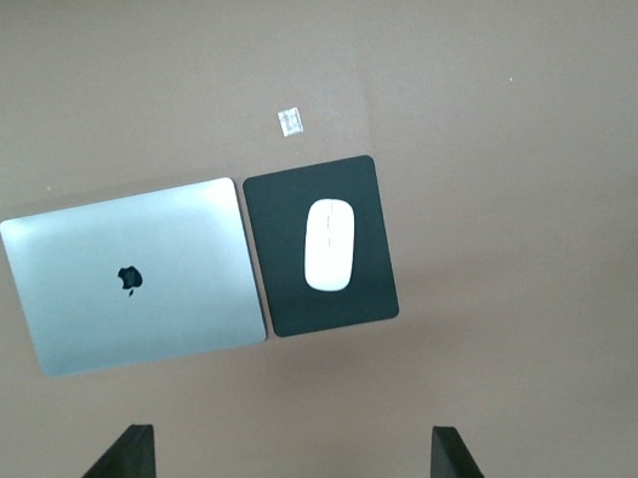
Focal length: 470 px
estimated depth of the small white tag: 0.563 meters
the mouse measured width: 0.060 meters
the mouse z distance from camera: 0.584 meters
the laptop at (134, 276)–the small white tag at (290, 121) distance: 0.276 meters
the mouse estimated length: 0.115 meters
